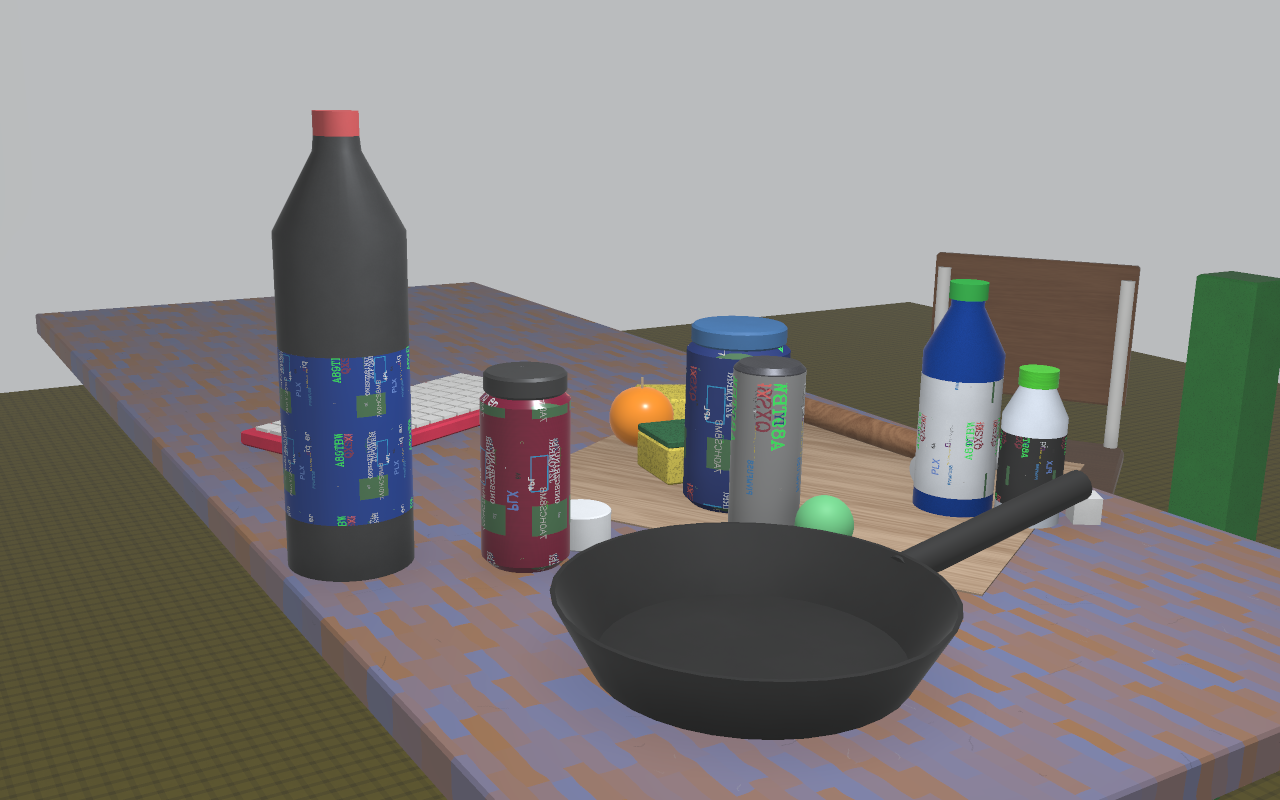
please estimate depth for the jar near [525, 466]
No need to be exact. Don't use digits. Eight hundred eighty-six millimetres.
please estimate depth for the cube near [1086, 511]
No need to be exact. Don't use digits. One thousand twenty-nine millimetres.
please estimate depth for the bottle near [343, 364]
No need to be exact. Don't use digits. Eight hundred fifty-three millimetres.
please estimate depth for the can near [766, 440]
No need to be exact. Don't use digits. Nine hundred forty-four millimetres.
please estimate depth for pixel [325, 121]
No need to be exact. Don't use digits. Eight hundred forty-three millimetres.
please estimate depth for pixel [988, 448]
No need to be exact. Don't use digits. One thousand thirty-one millimetres.
I need to know: is pixel [632, 431] nearer the camera than pixel [775, 488] is? True or false? False.
please estimate depth for pixel [930, 372]
No need to be exact. Don't use digits. One thousand twenty-nine millimetres.
